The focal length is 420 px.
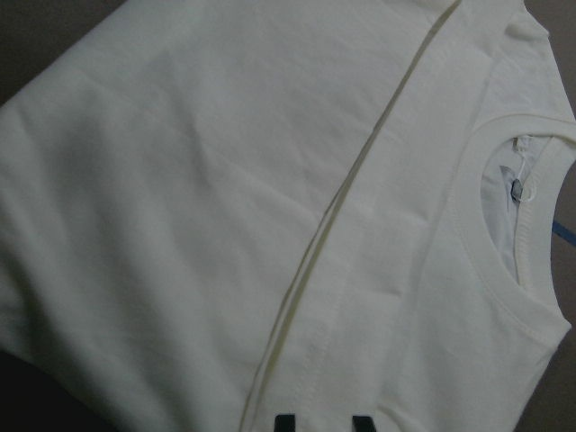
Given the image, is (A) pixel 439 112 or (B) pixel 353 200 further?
(A) pixel 439 112

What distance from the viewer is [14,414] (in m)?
0.17

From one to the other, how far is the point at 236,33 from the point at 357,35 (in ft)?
0.33

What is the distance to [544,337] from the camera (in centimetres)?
25.4

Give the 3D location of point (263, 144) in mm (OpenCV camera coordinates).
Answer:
(-16, -43, 256)

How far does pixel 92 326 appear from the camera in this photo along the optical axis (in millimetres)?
188

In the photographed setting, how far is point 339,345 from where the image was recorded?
214mm

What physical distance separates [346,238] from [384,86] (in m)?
0.13

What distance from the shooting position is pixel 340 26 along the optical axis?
1.076 feet

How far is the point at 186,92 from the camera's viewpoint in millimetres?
256

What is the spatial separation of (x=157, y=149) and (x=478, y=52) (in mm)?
294

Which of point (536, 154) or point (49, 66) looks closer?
point (49, 66)

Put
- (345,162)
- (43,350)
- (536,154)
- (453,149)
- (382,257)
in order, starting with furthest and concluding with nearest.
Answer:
(536,154), (453,149), (345,162), (382,257), (43,350)

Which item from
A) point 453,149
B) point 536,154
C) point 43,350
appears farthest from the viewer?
point 536,154

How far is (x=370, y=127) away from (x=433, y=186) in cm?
5.9

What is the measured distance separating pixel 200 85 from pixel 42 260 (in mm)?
136

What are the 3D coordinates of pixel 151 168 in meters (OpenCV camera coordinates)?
(-0.075, -0.025, 0.227)

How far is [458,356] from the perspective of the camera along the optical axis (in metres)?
0.23

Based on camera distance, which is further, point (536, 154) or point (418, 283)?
point (536, 154)

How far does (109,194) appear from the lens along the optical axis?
8.43 inches

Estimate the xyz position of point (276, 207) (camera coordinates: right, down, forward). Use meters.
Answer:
(-0.007, -0.004, 0.239)

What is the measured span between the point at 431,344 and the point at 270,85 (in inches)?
7.49

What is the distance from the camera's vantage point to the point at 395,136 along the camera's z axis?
29.1 centimetres
